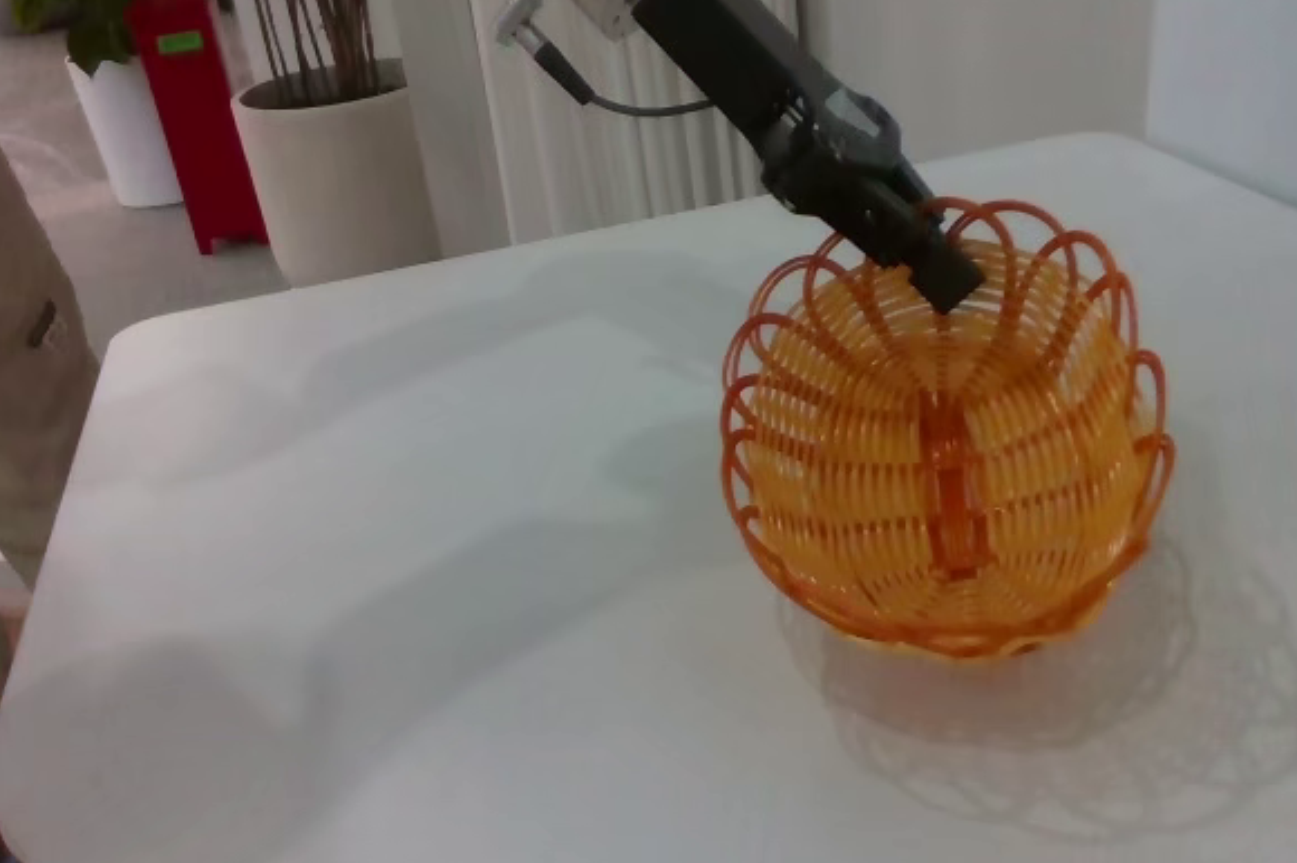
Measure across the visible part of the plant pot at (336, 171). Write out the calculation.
Actual span ≈ 22.7 cm
Opposite edges: (256, 190), (418, 157)
Apparent span = √((418 − 256)² + (190 − 157)²) = 165 px
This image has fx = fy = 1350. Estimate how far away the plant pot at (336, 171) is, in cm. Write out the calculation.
Distance = focal length × actual span / apparent span = 1350 × 22.7 / 165 = 185.7 cm
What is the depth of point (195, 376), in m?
0.66
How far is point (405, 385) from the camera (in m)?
0.62
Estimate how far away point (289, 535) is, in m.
0.51
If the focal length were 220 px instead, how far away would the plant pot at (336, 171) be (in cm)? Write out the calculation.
Distance = focal length × actual span / apparent span = 220 × 22.7 / 165 = 30.3 cm
